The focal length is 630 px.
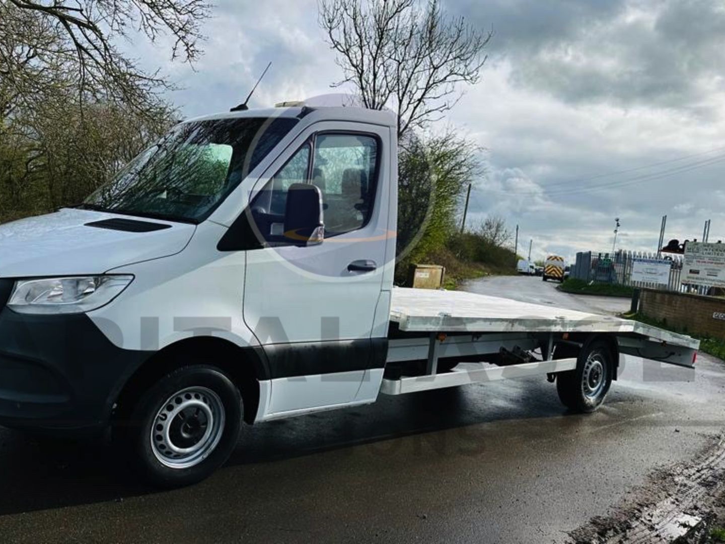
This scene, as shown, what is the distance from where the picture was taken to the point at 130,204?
14.6 feet

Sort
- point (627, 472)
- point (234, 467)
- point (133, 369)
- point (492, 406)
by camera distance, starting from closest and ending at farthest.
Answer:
point (133, 369), point (234, 467), point (627, 472), point (492, 406)

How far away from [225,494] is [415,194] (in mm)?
8782

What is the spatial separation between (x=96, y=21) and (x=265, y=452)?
1136 cm

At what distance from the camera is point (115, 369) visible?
353cm

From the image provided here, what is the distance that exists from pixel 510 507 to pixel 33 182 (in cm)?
2032

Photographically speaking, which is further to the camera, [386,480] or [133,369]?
[386,480]

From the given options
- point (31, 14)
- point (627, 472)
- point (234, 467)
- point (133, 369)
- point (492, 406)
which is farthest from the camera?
point (31, 14)

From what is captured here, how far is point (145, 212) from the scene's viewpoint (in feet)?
13.9

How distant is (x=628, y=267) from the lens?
32762 millimetres

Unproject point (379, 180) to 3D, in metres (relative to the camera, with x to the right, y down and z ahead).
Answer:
(0.13, -0.68, 4.70)

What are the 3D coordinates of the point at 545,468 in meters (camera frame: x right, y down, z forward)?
(1.49, 1.61, 5.27)

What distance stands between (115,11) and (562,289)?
27.3 meters

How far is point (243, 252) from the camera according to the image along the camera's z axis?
3947mm

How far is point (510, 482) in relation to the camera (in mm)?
4864

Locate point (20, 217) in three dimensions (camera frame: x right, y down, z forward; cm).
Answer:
(-1089, -174, 1970)

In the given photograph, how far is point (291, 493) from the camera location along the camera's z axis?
13.8ft

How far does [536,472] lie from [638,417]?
2766 millimetres

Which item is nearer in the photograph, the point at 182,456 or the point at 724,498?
the point at 182,456

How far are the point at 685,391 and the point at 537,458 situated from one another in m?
4.66

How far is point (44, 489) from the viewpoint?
381 cm

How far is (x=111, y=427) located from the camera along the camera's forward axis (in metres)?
3.79

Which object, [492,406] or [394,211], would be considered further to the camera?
[492,406]
